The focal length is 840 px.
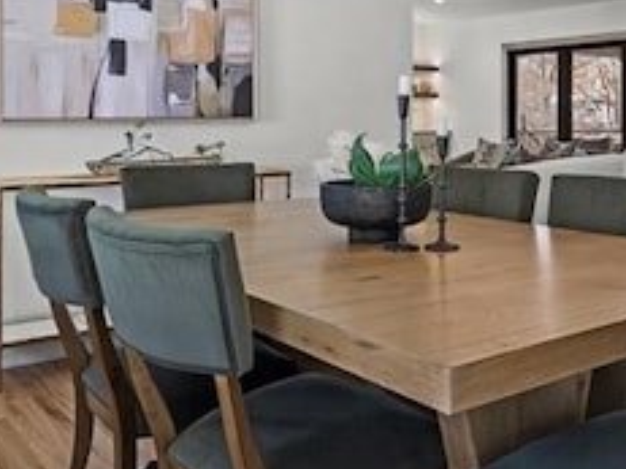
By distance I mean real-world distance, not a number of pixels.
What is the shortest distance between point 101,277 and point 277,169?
2733 mm

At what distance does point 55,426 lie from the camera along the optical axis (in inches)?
124

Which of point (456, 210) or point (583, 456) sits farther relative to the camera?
point (456, 210)

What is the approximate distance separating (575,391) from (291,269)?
0.68m

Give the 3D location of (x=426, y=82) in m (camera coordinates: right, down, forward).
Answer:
(1.56, -2.06, 11.06)

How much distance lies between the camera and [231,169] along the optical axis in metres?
3.33

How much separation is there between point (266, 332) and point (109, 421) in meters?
0.66

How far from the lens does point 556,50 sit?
9.46 meters

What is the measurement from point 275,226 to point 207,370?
1096mm

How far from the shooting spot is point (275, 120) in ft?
14.8

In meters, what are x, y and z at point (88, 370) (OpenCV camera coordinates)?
(-0.56, 0.33, 2.32)

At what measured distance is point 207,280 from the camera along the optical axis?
4.78 ft

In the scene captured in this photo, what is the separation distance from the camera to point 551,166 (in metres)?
4.56

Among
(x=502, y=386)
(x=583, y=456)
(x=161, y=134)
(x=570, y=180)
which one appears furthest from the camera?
(x=161, y=134)

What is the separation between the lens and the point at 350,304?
1583 millimetres

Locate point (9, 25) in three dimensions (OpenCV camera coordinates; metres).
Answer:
(-1.28, -0.91, 3.68)

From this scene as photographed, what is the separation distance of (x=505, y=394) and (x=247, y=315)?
0.47 metres

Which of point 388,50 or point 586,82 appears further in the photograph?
point 586,82

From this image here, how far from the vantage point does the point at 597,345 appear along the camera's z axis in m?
1.37

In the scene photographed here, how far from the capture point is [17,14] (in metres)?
3.69

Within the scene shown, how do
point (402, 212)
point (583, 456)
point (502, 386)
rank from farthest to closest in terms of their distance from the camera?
1. point (402, 212)
2. point (583, 456)
3. point (502, 386)

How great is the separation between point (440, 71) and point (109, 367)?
31.2 feet
